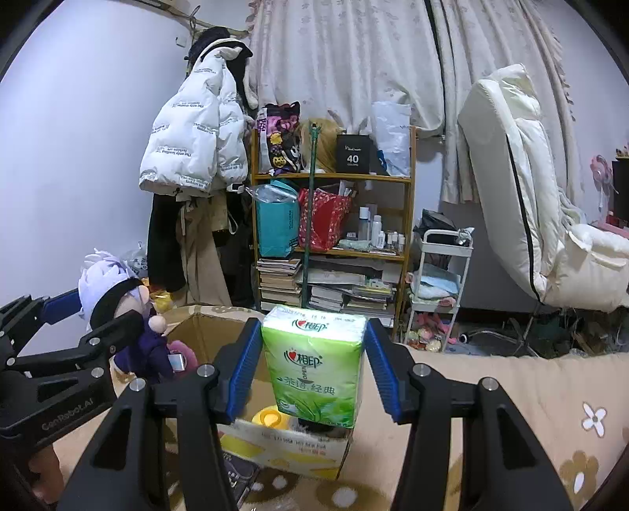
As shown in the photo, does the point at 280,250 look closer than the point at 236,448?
No

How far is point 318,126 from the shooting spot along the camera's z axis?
0.936 m

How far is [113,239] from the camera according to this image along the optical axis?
35.17 inches

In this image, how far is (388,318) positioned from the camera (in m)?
1.078

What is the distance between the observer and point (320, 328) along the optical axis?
0.112 meters

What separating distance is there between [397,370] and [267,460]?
22.5cm

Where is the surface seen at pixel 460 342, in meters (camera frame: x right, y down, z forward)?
(0.743, 0.412, 1.017)

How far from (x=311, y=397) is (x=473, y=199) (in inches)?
44.31

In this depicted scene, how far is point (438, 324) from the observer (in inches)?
44.39

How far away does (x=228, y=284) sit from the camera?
1.205m

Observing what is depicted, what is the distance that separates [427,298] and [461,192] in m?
0.530

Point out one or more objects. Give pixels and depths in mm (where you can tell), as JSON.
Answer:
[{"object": "green tissue pack", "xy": [315, 366], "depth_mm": 113}, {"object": "white cart", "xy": [440, 283], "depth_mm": 868}, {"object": "wooden shelf", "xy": [366, 254], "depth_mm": 1014}, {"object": "leaning white mattress", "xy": [523, 189]}, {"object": "beige patterned rug", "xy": [511, 393]}, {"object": "box", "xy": [275, 444], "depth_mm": 173}]

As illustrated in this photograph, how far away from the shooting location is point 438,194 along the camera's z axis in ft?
3.588

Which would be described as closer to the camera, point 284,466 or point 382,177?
point 284,466

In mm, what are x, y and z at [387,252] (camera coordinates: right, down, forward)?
(316, -35, 1014)

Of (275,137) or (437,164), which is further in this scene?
(437,164)

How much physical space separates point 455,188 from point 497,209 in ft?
1.081

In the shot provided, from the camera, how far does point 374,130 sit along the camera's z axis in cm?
90.0
